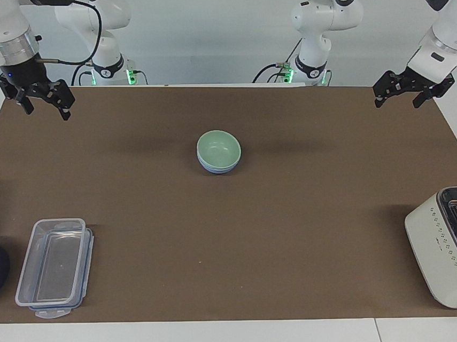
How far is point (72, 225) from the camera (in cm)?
91.0
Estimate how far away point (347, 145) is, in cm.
109.9
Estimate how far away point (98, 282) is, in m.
0.830
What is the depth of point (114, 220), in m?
0.927
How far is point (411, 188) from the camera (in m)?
1.012
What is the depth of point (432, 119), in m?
1.177
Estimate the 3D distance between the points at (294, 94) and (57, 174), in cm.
86.6
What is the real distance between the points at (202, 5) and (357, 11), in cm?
79.7
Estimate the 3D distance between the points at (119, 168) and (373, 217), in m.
0.771
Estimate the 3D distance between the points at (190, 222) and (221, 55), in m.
1.251
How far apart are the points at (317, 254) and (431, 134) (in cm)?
63.6
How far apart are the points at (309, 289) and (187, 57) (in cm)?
145.2
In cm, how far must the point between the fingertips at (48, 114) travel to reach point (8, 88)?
9.3
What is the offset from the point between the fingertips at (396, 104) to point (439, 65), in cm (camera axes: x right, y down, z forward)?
-3.8, -4.1, -20.1
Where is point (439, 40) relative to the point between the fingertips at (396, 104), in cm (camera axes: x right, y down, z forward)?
-3.6, -8.6, -19.6
